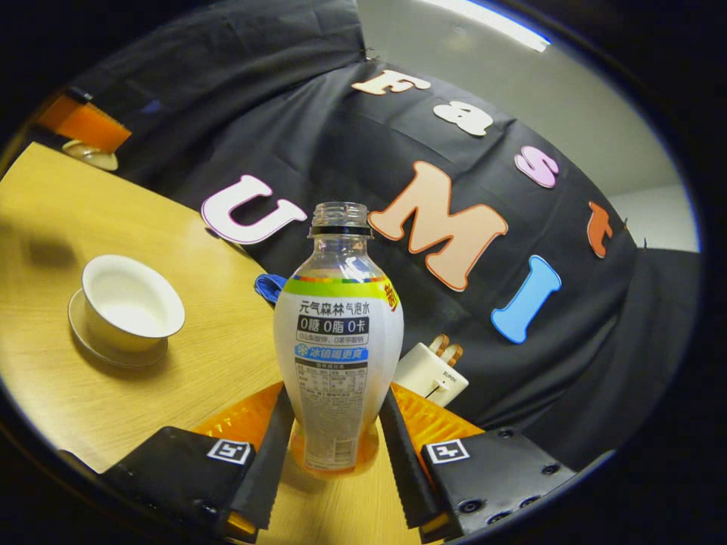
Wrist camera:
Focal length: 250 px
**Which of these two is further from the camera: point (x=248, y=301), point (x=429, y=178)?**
point (x=429, y=178)

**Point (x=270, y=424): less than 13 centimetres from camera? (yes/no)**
yes

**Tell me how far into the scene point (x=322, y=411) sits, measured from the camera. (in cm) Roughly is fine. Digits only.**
9

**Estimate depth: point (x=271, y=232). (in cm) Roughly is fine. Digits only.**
76

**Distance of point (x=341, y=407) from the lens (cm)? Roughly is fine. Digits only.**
9

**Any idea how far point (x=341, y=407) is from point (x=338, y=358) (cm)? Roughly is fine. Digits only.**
3

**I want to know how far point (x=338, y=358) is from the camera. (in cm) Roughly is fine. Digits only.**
9

